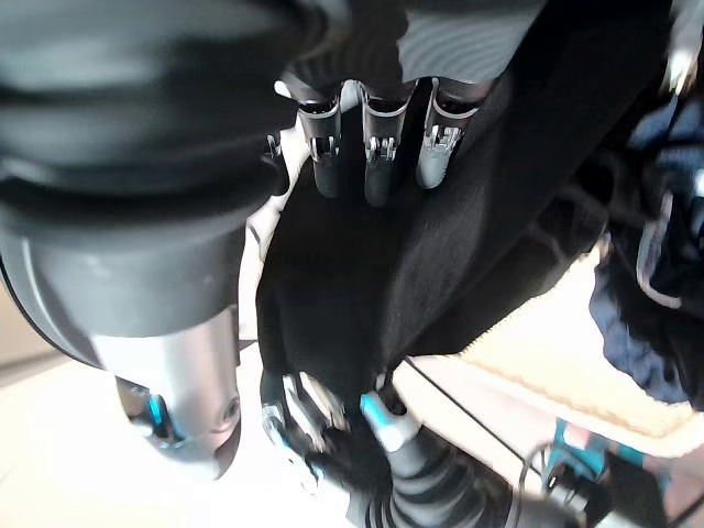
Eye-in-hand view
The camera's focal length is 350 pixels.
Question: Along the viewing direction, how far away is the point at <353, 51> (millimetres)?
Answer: Approx. 68 mm

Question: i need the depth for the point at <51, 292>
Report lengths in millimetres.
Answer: Approx. 61 mm

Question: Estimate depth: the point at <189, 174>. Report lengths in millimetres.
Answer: Approx. 56 mm

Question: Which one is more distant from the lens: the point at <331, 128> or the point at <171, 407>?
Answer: The point at <331, 128>

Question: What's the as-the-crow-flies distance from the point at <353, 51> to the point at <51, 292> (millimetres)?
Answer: Approx. 71 mm

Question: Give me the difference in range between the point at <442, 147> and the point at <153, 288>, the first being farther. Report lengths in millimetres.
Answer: Approx. 56 mm

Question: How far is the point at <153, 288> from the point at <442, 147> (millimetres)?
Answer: Approx. 102 mm

